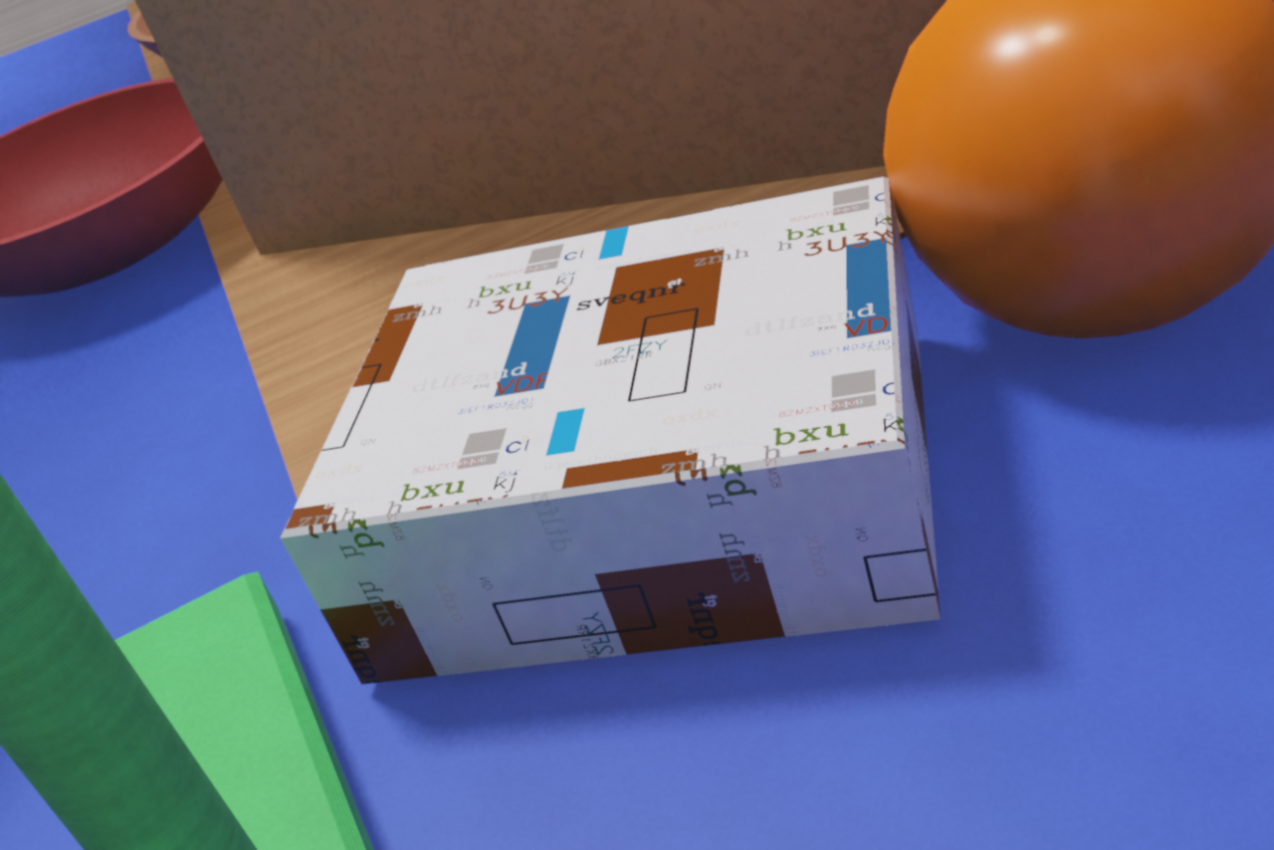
So how far away from us is the spot at pixel [290, 849] in this picture? Roughly is fine.

176 millimetres

Checking: how far is the bowl at [91, 170] from my camera right now? Roughly is fine.

414 millimetres

Does the spot at pixel [1197, 281] appear deeper in the image than the spot at pixel [1029, 747]?

yes

How far does the box at [631, 447] lie from the point of view of this shot? Roughly is fine.

189 millimetres

How much farther off is the spot at pixel [738, 139] than the spot at pixel [773, 421]? Roughly is fine.

121 millimetres

What's the depth to the spot at pixel [876, 578]? Roughly is fine.

188 millimetres

What's the camera depth reading for the spot at pixel [328, 357]? Roughly is fine.

301 millimetres

